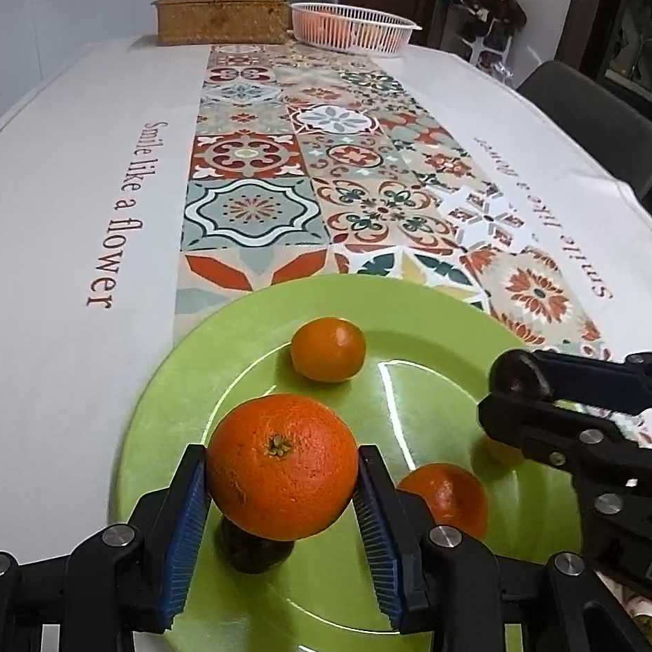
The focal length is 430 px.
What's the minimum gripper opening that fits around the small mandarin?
3.5 cm

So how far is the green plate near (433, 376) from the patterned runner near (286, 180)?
20.7 cm

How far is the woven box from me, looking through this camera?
62.6 cm

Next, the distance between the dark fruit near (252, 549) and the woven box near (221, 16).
85.4 cm

